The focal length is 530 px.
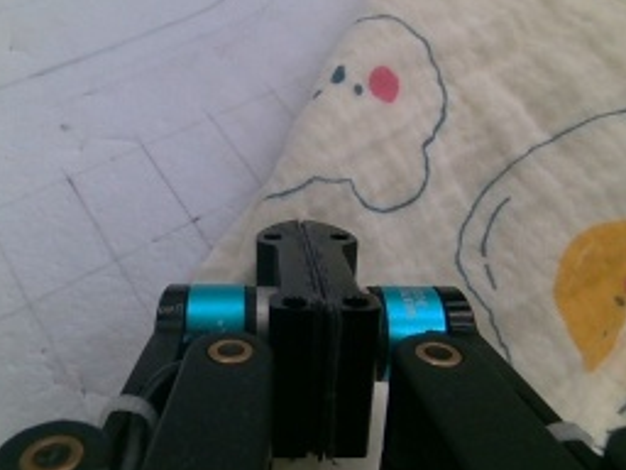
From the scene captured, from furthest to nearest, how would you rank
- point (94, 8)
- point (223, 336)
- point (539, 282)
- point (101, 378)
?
point (94, 8), point (539, 282), point (101, 378), point (223, 336)

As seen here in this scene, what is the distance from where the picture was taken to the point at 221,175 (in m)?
0.129

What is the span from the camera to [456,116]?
14.3cm

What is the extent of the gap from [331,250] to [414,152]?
0.051m

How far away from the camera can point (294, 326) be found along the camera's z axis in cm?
7.6

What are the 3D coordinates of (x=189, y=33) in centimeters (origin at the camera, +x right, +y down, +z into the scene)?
(-3.5, -5.7, 14.8)

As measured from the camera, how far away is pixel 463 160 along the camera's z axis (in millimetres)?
135

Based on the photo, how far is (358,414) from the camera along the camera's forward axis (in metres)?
0.079

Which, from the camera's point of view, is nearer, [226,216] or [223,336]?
[223,336]

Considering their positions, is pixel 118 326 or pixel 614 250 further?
pixel 614 250

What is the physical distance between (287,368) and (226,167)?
6.6 centimetres

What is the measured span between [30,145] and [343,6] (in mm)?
104

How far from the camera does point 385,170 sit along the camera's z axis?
0.125 m

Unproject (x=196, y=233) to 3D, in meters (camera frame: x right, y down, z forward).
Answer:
(-0.027, 0.000, 0.120)

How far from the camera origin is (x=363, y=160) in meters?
0.124

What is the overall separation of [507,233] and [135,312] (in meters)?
0.084

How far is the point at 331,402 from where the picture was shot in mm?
79
